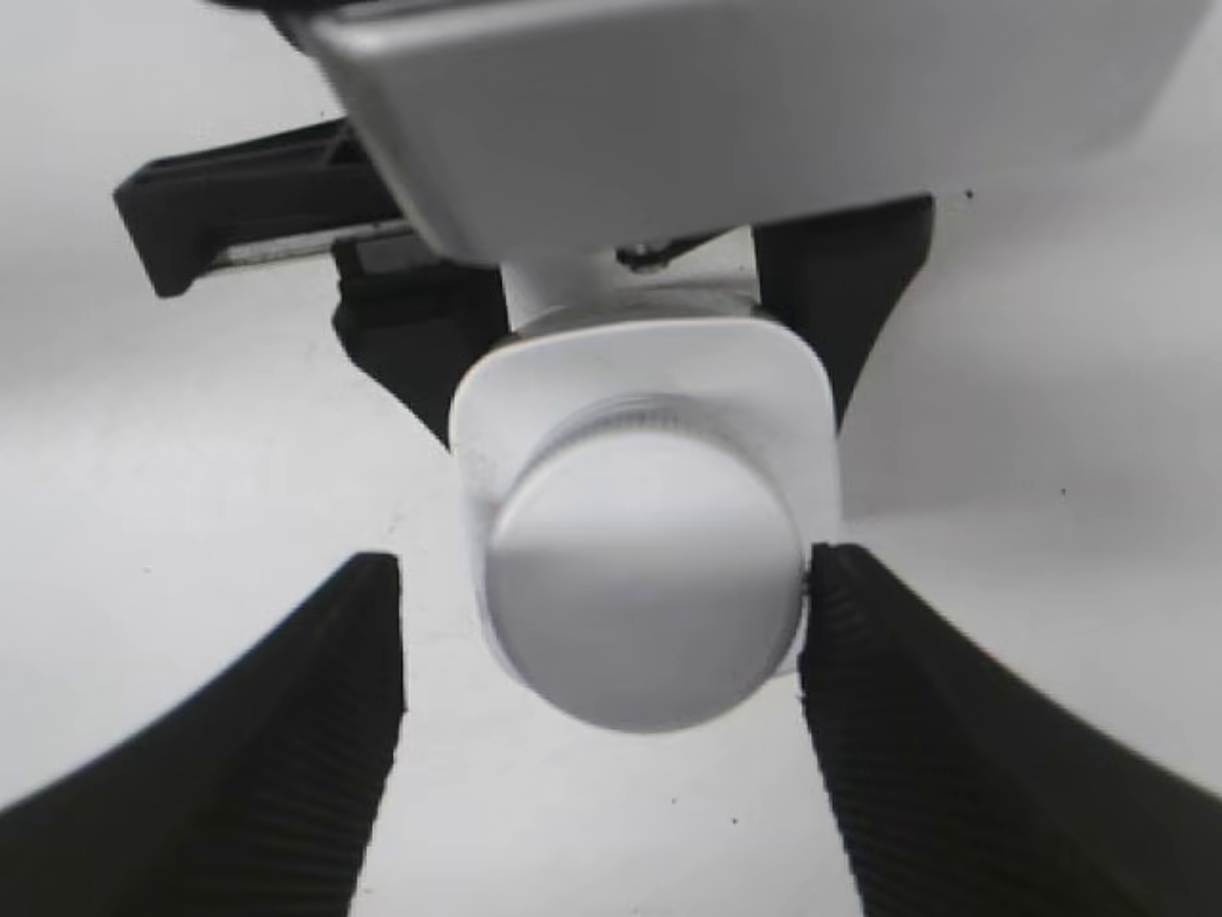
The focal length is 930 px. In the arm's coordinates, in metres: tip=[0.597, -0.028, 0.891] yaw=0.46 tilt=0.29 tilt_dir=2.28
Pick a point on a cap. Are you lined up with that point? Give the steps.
Cap: at (642, 595)
Where the gripper would land: (606, 620)
Gap right in the picture ≈ 0.005 m
Gap up in the picture ≈ 0.009 m
Picture right, in the arm's axes = (cos(yaw), sin(yaw)) = (cos(0.46), sin(0.46)) = (0.896, 0.444)
Picture up, in the arm's axes = (-sin(yaw), cos(yaw)) = (-0.444, 0.896)
Move = gap right · picture right + gap up · picture up = 0.005 · (0.896, 0.444) + 0.009 · (-0.444, 0.896) = (0.000, 0.010) m
Goal = tip + move = (0.597, -0.028) + (0.000, 0.010) = (0.597, -0.018) m
Length of the move = √(0.000² + 0.010²) = 0.010 m
Lined up (within 0.02 m)? 0.010 < 0.02, so yes
